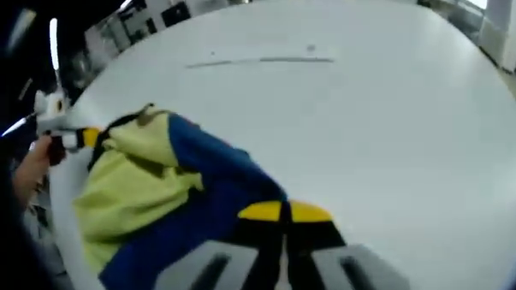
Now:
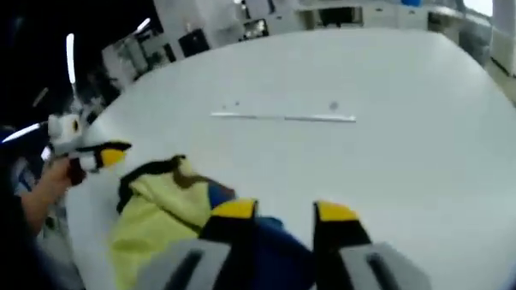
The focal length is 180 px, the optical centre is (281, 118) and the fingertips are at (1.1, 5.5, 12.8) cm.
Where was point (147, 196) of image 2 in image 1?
[115, 147]
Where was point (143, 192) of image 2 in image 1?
[113, 144]
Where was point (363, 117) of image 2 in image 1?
[342, 57]
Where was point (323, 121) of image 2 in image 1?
[299, 60]
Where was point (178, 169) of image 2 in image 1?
[143, 113]
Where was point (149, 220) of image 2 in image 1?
[115, 171]
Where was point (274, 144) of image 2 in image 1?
[247, 81]
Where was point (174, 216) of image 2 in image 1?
[137, 161]
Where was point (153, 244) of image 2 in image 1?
[117, 196]
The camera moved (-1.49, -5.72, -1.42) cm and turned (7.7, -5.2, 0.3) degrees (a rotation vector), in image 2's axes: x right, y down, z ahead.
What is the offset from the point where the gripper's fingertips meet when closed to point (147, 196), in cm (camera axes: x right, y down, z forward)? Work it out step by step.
In image 1: (115, 147)
Lens distortion: too large to triangulate
Estimated depth ≈ 20.4 cm
Right of the camera ≈ -20.9 cm
Down from the camera ≈ 12.1 cm
From the fingertips = (right, down, depth) − fingertips = (-20.9, 12.1, 20.4) − (1.1, 5.5, 12.8) = (-22.0, 6.6, 7.6) cm
Would the fingertips close on that exact spot? no
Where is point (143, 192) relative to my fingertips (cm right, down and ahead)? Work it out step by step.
In image 1: (113, 144)
Lens distortion: too large to triangulate
Estimated depth ≈ 20.6 cm
Right of the camera ≈ -22.0 cm
Down from the camera ≈ 11.7 cm
From the fingertips = (right, down, depth) − fingertips = (-22.0, 11.7, 20.6) − (1.1, 5.5, 12.8) = (-23.1, 6.2, 7.8) cm
Would the fingertips close on that exact spot? no
